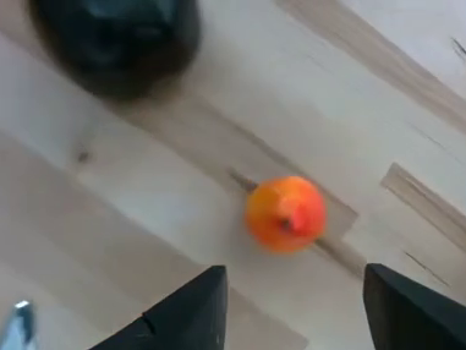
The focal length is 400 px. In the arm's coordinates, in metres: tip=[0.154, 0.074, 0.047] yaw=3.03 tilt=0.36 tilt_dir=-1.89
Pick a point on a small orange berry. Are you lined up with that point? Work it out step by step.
Small orange berry: at (284, 213)
Going straight down, the gripper lands at: (280, 258)
Gap right in the image ≈ -0.002 m
Gap up in the image ≈ 0.020 m
Image right, in the arm's axes = (cos(yaw), sin(yaw)) = (cos(3.03), sin(3.03)) = (-0.994, 0.111)
Image up, in the arm's axes = (-sin(yaw), cos(yaw)) = (-0.111, -0.994)
Move = gap right × image right + gap up × image up = -0.002 × (-0.994, 0.111) + 0.020 × (-0.111, -0.994) = (0.000, -0.020) m
New position = tip + move = (0.154, 0.074) + (0.000, -0.020) = (0.154, 0.054) m
Distance to move = √(0.000² + (-0.020)²) = 0.02000 m
Lined up (within 0.02 m)? 0.02000 ≥ 0.02, so no
